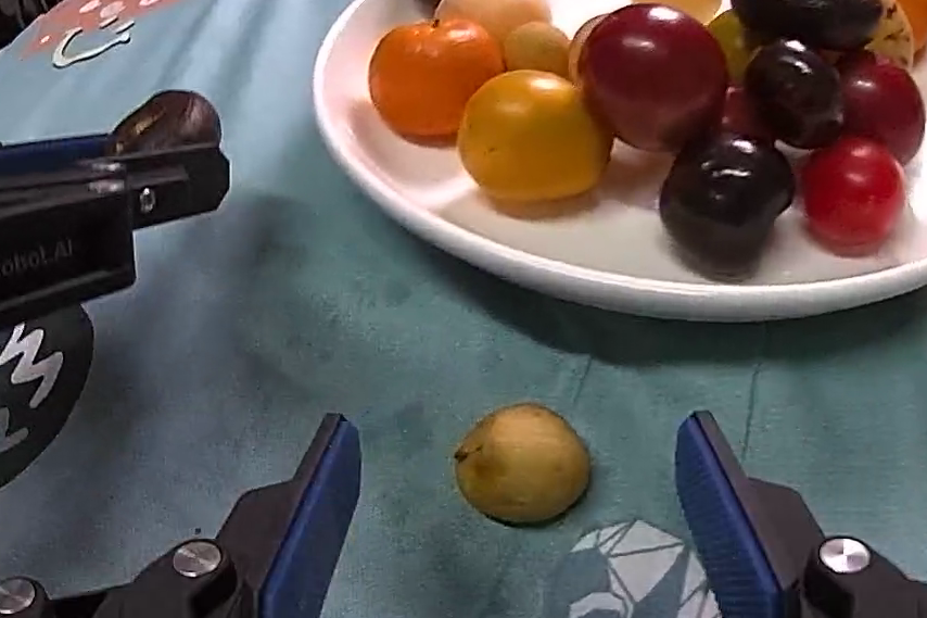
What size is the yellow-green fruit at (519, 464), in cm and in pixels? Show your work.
True size ≈ 2.6 cm
Opposite edges: (478, 422), (565, 510)
Size in pixels = √((565 - 478)² + (510 - 422)²) = 124 px
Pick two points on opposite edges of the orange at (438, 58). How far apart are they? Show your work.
True size ≈ 4.3 cm
Opposite edges: (388, 125), (467, 20)
Size in pixels = √((467 - 388)² + (125 - 20)²) = 131 px
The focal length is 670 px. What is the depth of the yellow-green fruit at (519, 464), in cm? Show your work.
Distance = focal length × true size / size in pixels = 670 × 2.6 / 124 = 14.0 cm
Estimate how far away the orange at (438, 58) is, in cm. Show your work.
Distance = focal length × true size / size in pixels = 670 × 4.3 / 131 = 22.0 cm
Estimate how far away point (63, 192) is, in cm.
9.1
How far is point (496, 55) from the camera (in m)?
0.211
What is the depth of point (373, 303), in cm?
18.8
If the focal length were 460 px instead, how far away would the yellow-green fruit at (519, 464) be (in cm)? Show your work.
Distance = focal length × true size / size in pixels = 460 × 2.6 / 124 = 9.6 cm
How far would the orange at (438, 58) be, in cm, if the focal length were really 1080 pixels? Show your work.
Distance = focal length × true size / size in pixels = 1080 × 4.3 / 131 = 35.5 cm
